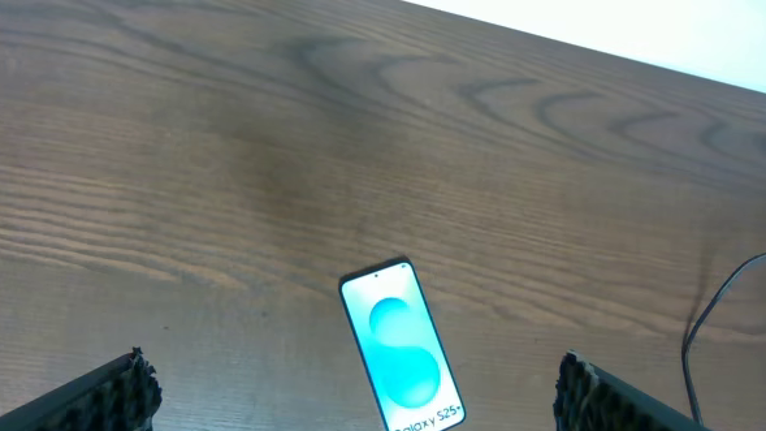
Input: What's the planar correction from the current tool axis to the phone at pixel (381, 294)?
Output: It's 1.9 centimeters right and 15.4 centimeters down in the gripper's frame.
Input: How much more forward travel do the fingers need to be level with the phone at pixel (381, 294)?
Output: Roughly 26.2 centimeters.
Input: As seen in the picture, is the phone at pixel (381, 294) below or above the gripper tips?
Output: In the picture, the phone at pixel (381, 294) is above the gripper tips.
